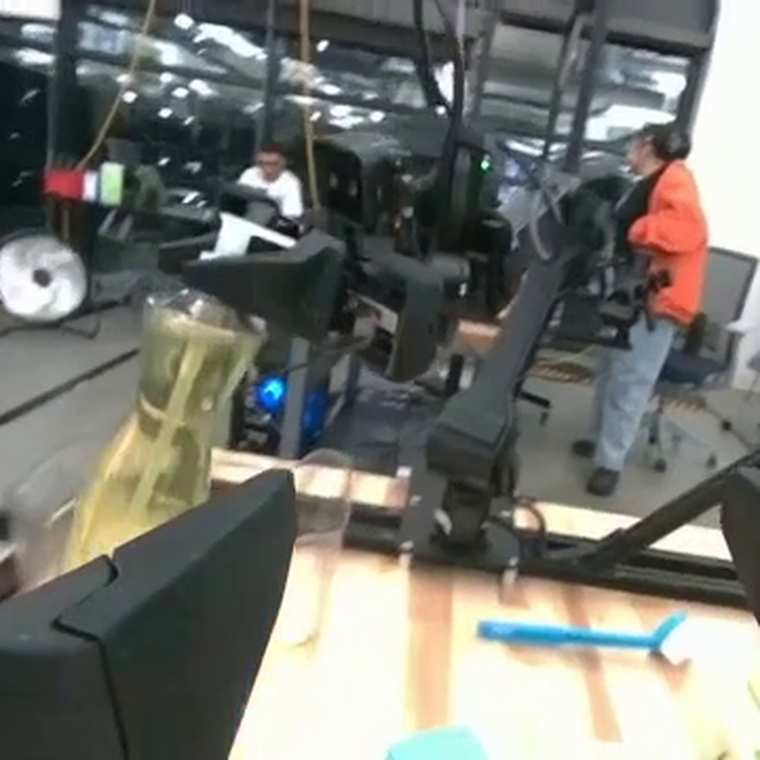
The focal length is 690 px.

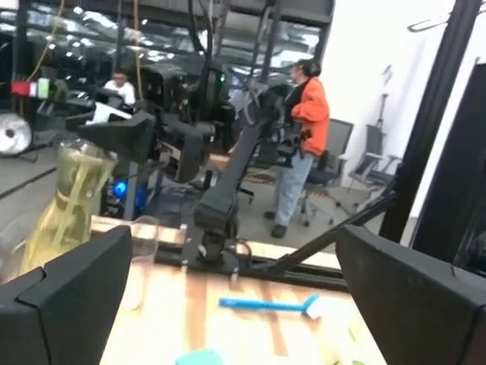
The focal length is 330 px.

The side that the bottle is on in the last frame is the left.
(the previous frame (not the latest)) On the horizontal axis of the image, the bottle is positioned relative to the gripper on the left.
